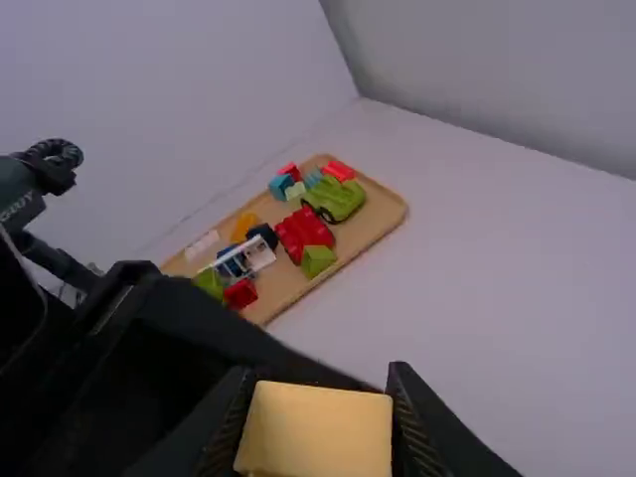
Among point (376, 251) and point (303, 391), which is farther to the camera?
point (376, 251)

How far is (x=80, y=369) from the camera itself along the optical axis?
106 millimetres

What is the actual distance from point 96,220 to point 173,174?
0.525 feet

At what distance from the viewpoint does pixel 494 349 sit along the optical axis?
31.6 centimetres

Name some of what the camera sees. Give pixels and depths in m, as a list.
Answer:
- small yellow plastic block [313, 431]: 0.082 m

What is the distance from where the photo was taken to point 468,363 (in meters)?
0.32

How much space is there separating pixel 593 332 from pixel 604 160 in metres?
0.22

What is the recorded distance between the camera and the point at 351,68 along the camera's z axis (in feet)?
2.58

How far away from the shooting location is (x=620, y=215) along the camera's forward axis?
0.35m

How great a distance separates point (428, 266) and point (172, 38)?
1.806ft

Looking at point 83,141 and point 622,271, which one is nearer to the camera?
point 622,271

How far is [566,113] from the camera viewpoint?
0.42 metres

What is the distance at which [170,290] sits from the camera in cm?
12.4

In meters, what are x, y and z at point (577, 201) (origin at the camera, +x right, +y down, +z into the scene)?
(0.256, -0.041, 0.382)

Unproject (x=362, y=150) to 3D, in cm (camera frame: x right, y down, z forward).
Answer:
(7.1, -15.3, 64.3)

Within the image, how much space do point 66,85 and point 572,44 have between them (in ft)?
2.23

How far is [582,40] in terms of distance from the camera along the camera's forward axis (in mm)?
358

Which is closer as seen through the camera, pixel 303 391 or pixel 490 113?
pixel 303 391
